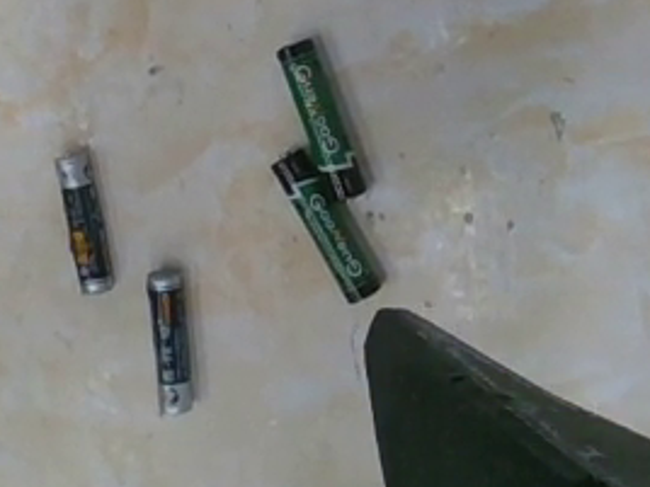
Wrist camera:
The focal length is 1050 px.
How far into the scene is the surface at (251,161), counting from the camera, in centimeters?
Approx. 29.3 centimeters

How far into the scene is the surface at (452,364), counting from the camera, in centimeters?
Approx. 12.3 centimeters

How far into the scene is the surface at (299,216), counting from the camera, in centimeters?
Approx. 28.6 centimeters

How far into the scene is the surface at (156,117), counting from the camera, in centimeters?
Approx. 29.8 centimeters

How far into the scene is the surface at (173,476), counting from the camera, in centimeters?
Approx. 32.6 centimeters

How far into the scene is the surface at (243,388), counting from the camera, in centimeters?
Approx. 31.1 centimeters

